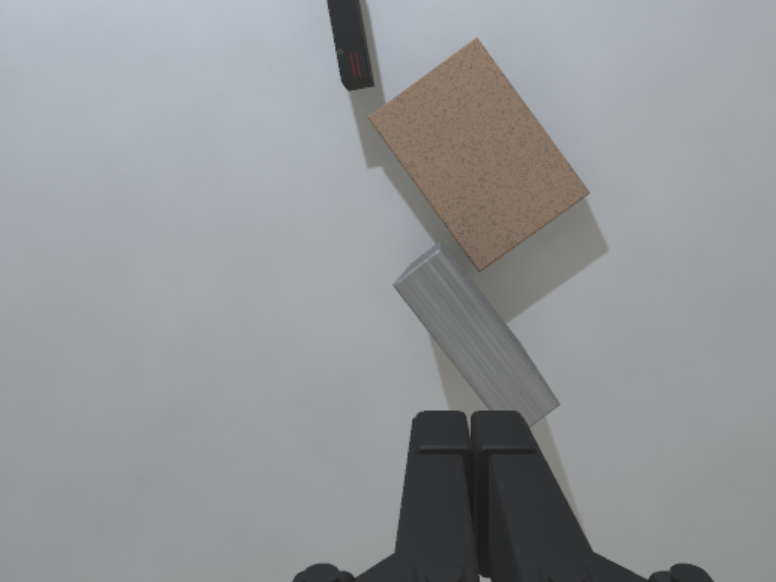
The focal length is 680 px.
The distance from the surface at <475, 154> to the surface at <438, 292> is 13 cm.
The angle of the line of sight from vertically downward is 7°.
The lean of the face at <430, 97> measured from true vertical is 90°.
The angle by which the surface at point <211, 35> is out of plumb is 90°.
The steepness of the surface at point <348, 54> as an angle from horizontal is 0°.
